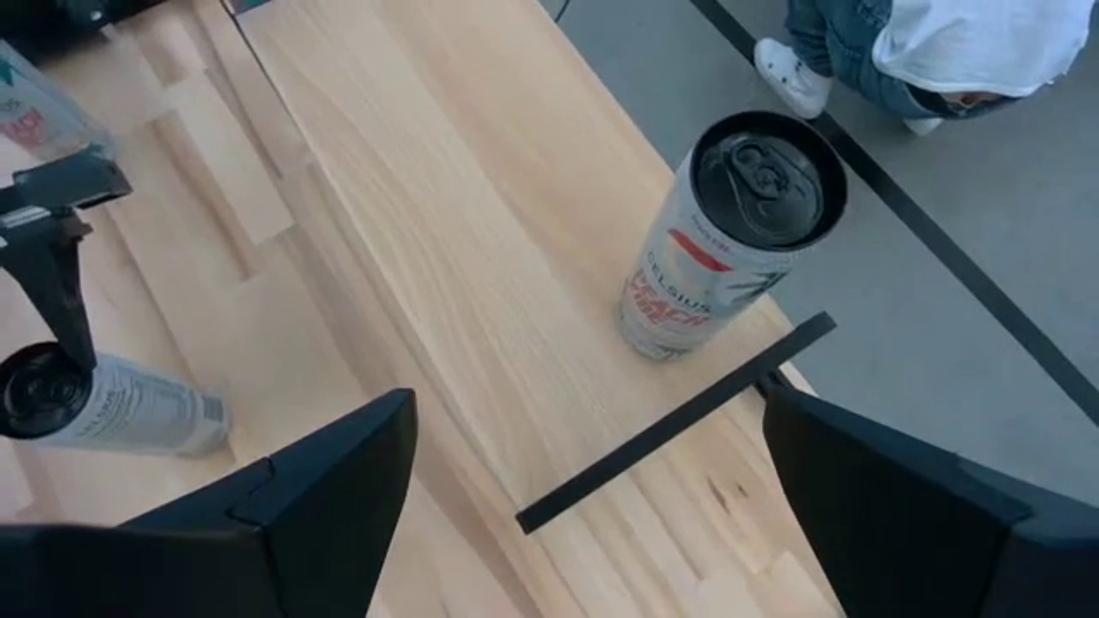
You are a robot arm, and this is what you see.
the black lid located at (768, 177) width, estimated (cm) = 5.3
